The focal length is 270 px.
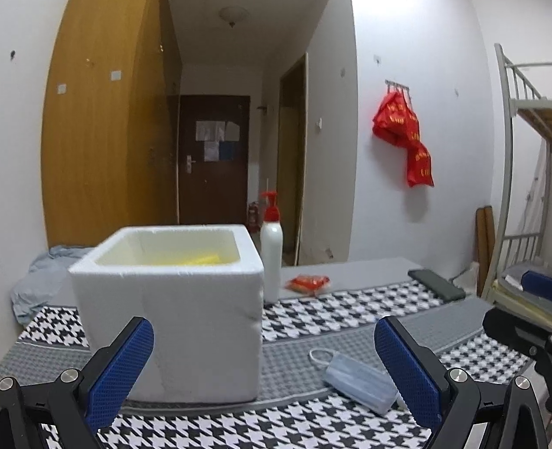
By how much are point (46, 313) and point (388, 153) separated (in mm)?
1719

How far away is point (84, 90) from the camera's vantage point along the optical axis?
3.491 feet

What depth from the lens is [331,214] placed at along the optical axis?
179.4 cm

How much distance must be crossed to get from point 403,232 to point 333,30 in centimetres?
151.2

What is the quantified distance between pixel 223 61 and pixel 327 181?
2.834m

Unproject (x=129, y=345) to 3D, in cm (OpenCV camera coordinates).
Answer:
(-5.4, 4.5, 8.1)

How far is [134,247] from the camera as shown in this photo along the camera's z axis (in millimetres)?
325

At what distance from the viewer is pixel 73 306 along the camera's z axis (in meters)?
0.384

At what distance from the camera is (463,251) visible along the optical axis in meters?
1.892

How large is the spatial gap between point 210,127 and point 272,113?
107.3cm

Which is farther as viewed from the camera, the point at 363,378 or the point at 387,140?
the point at 387,140

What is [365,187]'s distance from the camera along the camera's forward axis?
1.504 metres

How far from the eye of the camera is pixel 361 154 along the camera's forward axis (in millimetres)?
1456

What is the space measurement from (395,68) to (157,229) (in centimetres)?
174.8

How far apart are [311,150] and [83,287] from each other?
206.4cm

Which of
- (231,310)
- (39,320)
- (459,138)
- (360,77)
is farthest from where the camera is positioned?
(459,138)

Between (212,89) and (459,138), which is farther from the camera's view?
(212,89)

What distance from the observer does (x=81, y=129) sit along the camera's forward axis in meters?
1.116

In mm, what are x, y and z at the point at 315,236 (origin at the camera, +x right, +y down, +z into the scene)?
(306, 95, 2058)

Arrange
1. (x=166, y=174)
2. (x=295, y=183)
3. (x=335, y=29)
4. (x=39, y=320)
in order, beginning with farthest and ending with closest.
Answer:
(x=295, y=183)
(x=166, y=174)
(x=335, y=29)
(x=39, y=320)

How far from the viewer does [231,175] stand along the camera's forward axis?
389.4cm

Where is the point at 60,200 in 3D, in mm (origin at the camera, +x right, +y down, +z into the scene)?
(-1230, -161, 1161)
